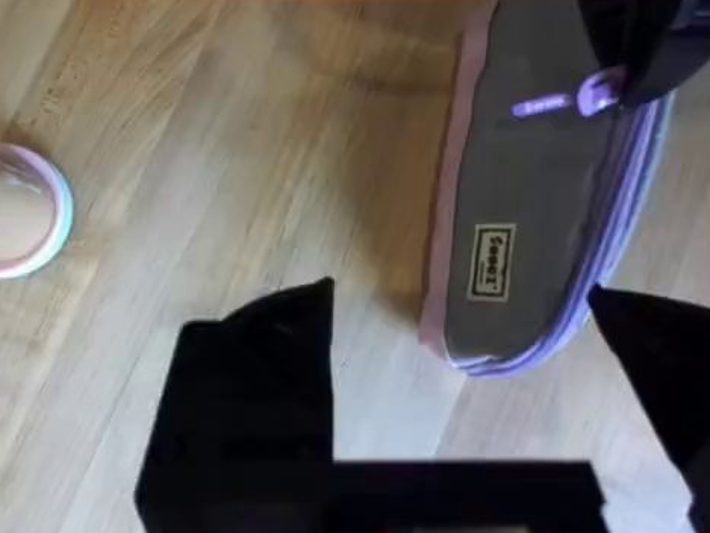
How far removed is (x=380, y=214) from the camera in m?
0.335

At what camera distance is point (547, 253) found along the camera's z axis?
9.96 inches

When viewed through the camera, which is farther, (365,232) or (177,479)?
(365,232)

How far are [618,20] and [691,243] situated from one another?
0.161 metres

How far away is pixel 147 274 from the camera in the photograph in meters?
0.330

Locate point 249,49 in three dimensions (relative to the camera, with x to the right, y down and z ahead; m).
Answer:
(-0.067, -0.137, 0.347)

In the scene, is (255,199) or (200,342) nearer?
(200,342)

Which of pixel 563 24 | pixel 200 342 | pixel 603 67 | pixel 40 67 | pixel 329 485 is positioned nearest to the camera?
pixel 329 485

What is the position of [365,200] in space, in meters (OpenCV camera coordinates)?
(0.006, -0.040, 0.336)

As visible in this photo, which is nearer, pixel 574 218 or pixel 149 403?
pixel 574 218

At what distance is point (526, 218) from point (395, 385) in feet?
0.404

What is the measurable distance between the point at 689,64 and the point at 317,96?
0.669 feet

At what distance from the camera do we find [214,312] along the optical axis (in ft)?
1.074

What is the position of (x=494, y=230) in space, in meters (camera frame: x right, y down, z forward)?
(0.069, -0.018, 0.278)

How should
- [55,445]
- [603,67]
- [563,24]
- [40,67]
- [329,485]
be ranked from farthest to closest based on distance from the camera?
[40,67], [55,445], [563,24], [603,67], [329,485]

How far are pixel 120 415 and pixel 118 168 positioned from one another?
0.149 metres

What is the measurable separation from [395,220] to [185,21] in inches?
7.26

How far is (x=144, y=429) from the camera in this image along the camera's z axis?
319 millimetres

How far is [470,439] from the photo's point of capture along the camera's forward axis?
0.320m

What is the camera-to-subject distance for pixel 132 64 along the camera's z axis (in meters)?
0.345

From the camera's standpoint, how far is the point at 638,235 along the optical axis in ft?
1.101

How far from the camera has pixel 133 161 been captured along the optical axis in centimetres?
33.8

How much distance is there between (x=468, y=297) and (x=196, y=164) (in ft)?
0.602
